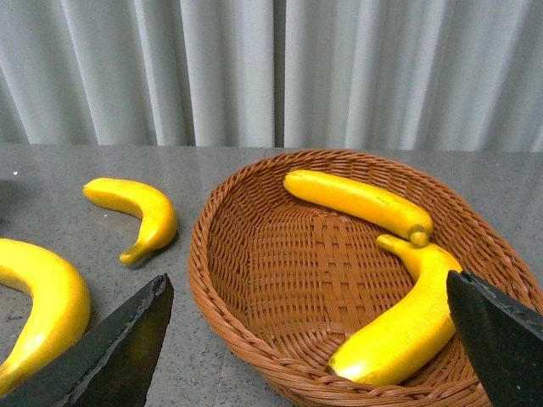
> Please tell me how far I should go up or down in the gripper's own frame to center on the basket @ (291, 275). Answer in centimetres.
down: 14.9 centimetres
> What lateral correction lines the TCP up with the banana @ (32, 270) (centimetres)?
left: 21.5 centimetres
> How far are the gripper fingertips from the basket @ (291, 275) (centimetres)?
roughly 22.8 centimetres
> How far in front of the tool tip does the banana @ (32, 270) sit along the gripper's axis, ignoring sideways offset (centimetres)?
roughly 14.6 centimetres
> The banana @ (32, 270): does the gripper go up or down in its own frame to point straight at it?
down
